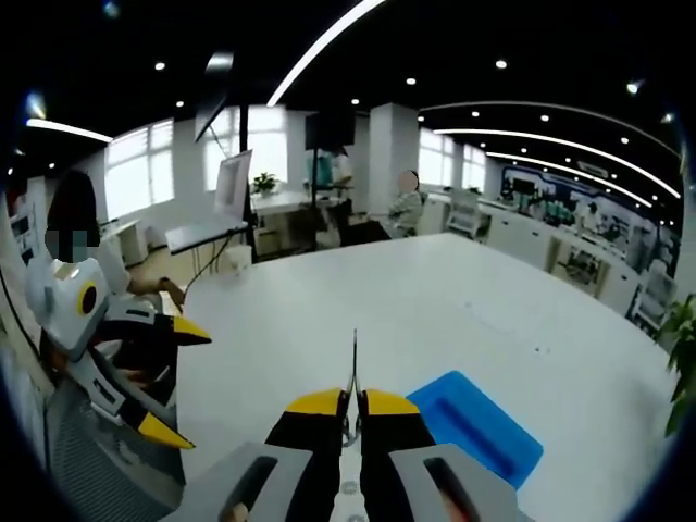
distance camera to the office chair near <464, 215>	2603mm.
